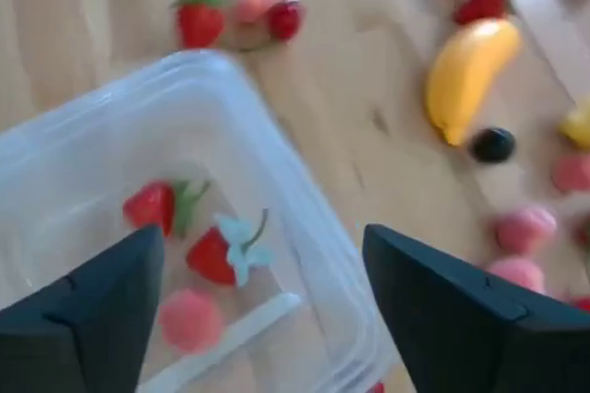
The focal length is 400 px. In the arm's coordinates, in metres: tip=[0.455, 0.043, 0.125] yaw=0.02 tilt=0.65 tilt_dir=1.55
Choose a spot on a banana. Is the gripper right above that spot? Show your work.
Banana: pixel (483, 46)
Going straight down, the gripper lands at: (251, 264)
Gap right in the picture ~ 0.151 m
Gap up in the picture ~ 0.136 m
Picture right, in the arm's axes = (cos(yaw), sin(yaw)) = (cos(0.02), sin(0.02)) = (1.000, 0.020)
Picture up, in the arm's axes = (-sin(yaw), cos(yaw)) = (-0.020, 1.000)
Move = gap right * picture right + gap up * picture up = 0.151 * (1.000, 0.020) + 0.136 * (-0.020, 1.000) = (0.148, 0.139) m
Target = tip + move = (0.455, 0.043) + (0.148, 0.139) = (0.603, 0.182) m
Length of the move = sqrt(0.148**2 + 0.139**2) = 0.203 m
Lined up (within 0.02 m)? 0.203 >= 0.02, so no
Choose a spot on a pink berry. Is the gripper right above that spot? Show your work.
Pink berry: pixel (526, 228)
Going straight down, the gripper lands at: (251, 264)
Gap right in the picture ~ 0.163 m
Gap up in the picture ~ 0.021 m
Picture right, in the arm's axes = (cos(yaw), sin(yaw)) = (cos(0.02), sin(0.02)) = (1.000, 0.020)
Picture up, in the arm's axes = (-sin(yaw), cos(yaw)) = (-0.020, 1.000)
Move = gap right * picture right + gap up * picture up = 0.163 * (1.000, 0.020) + 0.021 * (-0.020, 1.000) = (0.163, 0.024) m
Target = tip + move = (0.455, 0.043) + (0.163, 0.024) = (0.618, 0.067) m
Length of the move = sqrt(0.163**2 + 0.024**2) = 0.165 m
Lined up (within 0.02 m)? 0.165 >= 0.02, so no
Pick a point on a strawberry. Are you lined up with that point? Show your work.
Strawberry: pixel (199, 15)
Going straight down, the gripper lands at: (251, 264)
Gap right in the picture ~ -0.031 m
Gap up in the picture ~ 0.151 m
Picture right, in the arm's axes = (cos(yaw), sin(yaw)) = (cos(0.02), sin(0.02)) = (1.000, 0.020)
Picture up, in the arm's axes = (-sin(yaw), cos(yaw)) = (-0.020, 1.000)
Move = gap right * picture right + gap up * picture up = -0.031 * (1.000, 0.020) + 0.151 * (-0.020, 1.000) = (-0.034, 0.150) m
Target = tip + move = (0.455, 0.043) + (-0.034, 0.150) = (0.421, 0.193) m
Length of the move = sqrt((-0.034)**2 + 0.150**2) = 0.154 m
Lined up (within 0.02 m)? 0.154 >= 0.02, so no
